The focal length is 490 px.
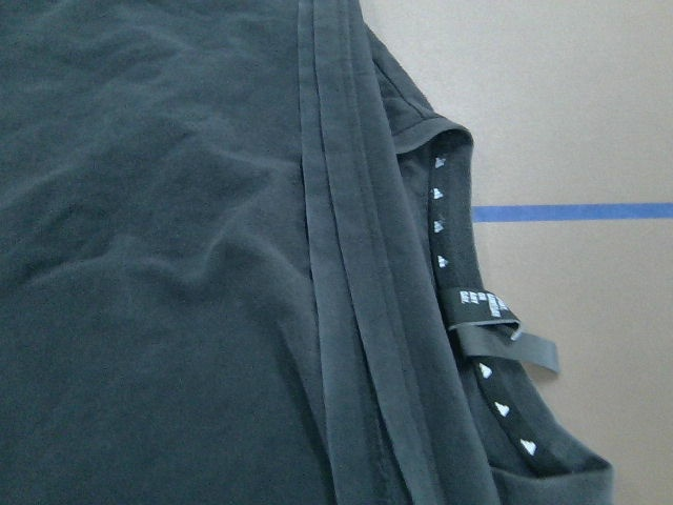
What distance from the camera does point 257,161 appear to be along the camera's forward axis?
0.885 feet

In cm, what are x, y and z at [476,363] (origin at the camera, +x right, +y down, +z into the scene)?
(6.6, 5.4, 23.2)

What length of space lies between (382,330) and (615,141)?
0.20 m

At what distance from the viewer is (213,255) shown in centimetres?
24.5

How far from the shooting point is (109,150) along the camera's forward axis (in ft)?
0.86

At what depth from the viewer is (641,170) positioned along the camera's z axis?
29.4cm

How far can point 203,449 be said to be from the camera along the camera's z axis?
0.688 feet

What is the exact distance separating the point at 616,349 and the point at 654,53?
0.22 meters

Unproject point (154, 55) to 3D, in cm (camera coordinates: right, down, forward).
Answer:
(-11.0, -11.8, 29.2)

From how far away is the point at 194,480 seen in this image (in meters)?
0.20

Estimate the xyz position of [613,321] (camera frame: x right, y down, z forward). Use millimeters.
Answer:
(143, 37, 253)

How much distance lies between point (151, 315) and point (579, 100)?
28.7 cm

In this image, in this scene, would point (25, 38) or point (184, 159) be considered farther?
point (25, 38)

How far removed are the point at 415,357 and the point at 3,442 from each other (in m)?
0.18

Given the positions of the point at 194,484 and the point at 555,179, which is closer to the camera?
the point at 194,484

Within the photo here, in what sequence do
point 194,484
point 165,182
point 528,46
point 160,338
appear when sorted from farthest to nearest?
point 528,46, point 165,182, point 160,338, point 194,484

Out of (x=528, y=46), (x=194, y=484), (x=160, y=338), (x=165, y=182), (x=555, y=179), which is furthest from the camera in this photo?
(x=528, y=46)

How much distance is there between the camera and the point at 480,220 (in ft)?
0.89

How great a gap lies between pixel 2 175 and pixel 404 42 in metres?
0.25

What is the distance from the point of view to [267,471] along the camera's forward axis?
0.21m

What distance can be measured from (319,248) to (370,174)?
51mm

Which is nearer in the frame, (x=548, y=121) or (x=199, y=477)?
(x=199, y=477)

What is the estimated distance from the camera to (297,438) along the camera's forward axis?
0.21m
